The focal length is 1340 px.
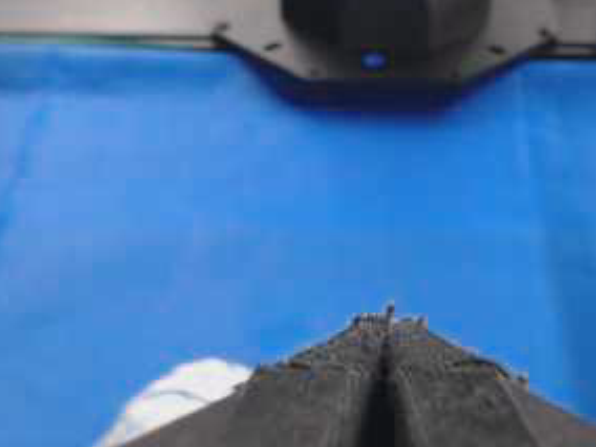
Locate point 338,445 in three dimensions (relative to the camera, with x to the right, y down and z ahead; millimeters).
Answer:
(4, 20, 120)

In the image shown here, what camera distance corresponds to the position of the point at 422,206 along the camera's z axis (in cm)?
69.6

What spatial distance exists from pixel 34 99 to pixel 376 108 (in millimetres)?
198

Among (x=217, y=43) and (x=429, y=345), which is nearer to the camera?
(x=429, y=345)

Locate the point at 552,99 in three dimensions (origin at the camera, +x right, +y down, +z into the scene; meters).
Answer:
(0.148, -0.072, 0.772)

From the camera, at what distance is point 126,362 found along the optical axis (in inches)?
23.54

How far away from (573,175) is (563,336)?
13.8 cm

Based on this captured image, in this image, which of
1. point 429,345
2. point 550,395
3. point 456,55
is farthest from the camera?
point 456,55

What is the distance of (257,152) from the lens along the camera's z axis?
0.74 m

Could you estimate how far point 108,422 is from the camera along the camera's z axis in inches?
22.10

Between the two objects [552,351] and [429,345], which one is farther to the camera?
[552,351]

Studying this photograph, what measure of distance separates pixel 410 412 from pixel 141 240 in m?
0.56

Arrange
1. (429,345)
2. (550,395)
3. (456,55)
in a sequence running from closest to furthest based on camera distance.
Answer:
(429,345) < (550,395) < (456,55)

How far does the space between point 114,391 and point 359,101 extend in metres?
0.27

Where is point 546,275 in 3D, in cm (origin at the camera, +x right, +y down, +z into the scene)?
(12.2, 2.5, 64.8)

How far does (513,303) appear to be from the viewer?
63.1cm

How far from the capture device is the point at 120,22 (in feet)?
2.82

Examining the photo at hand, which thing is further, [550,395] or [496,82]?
[496,82]

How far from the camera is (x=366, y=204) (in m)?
0.70

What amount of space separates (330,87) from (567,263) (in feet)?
0.64

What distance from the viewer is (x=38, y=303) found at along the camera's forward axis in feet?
2.09

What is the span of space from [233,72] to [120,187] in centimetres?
12.8

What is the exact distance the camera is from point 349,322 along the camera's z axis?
61.9cm
